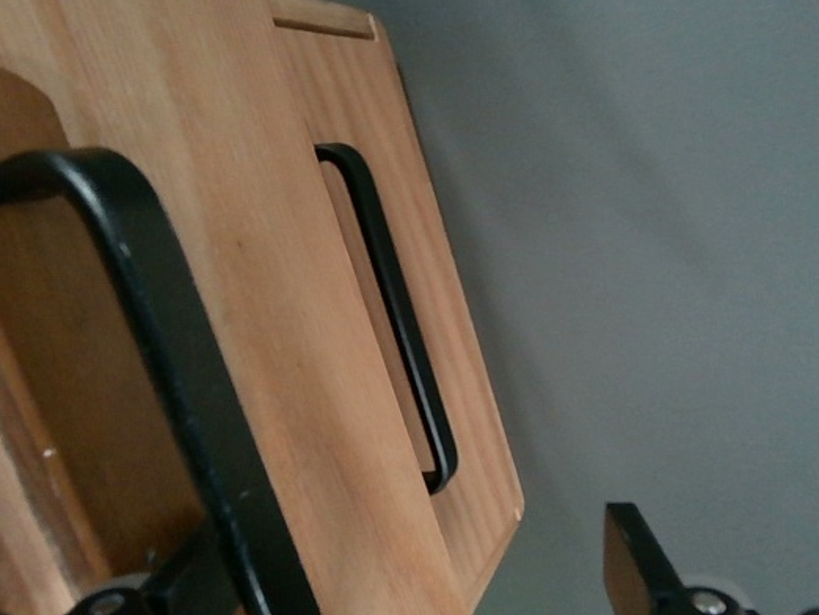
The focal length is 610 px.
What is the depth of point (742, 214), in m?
0.316
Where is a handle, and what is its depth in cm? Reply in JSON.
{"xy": [347, 160], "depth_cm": 25.2}
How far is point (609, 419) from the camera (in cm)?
38.3
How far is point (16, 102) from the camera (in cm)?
11.2
